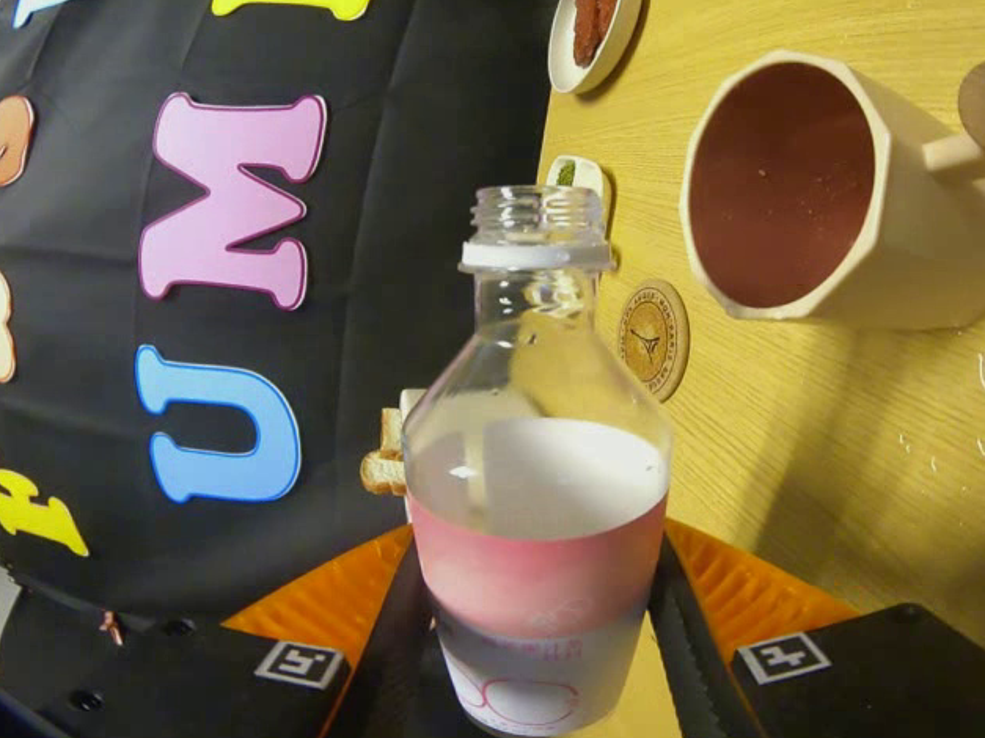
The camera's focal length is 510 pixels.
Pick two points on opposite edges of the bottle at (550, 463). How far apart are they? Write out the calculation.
True size ≈ 5.6 cm
Edge pixels: (407, 463), (670, 463)
Apparent size = 670 - 407 = 263 px
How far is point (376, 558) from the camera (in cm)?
11.7
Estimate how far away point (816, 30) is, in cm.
21.7
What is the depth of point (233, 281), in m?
0.678
